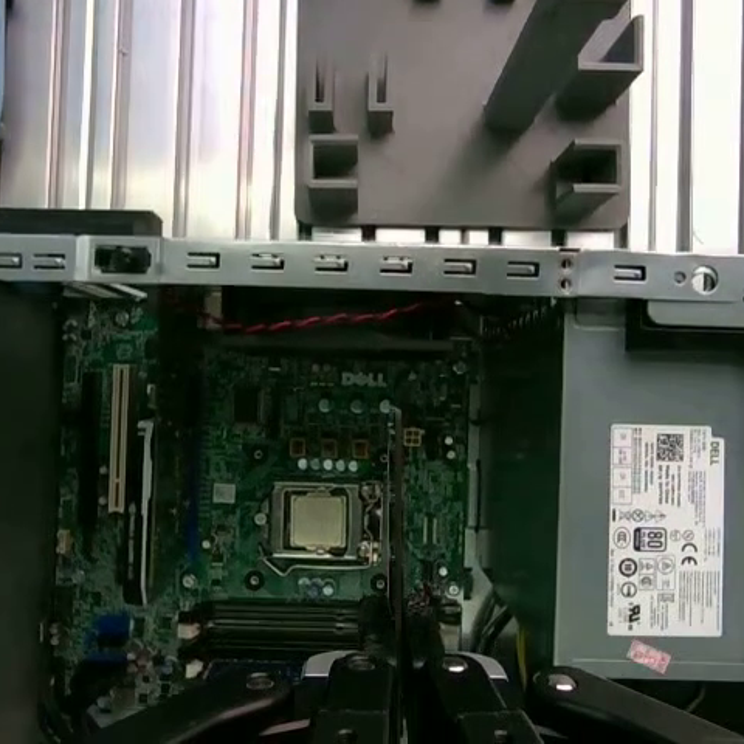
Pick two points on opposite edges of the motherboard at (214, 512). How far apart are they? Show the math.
True span: about 24.2 cm
Endpoints: (59, 505), (464, 524)
Span in the image = sqrt((464 - 59)^2 + (524 - 505)^2) = 405 px
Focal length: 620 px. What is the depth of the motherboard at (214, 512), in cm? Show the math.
Depth = focal length * true span / span in the image = 620 * 24.2 / 405 = 37.0 cm
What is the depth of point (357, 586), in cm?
36.4
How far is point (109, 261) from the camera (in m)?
0.211
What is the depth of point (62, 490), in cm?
36.4
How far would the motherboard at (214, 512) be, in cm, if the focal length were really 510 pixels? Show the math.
Depth = focal length * true span / span in the image = 510 * 24.2 / 405 = 30.5 cm
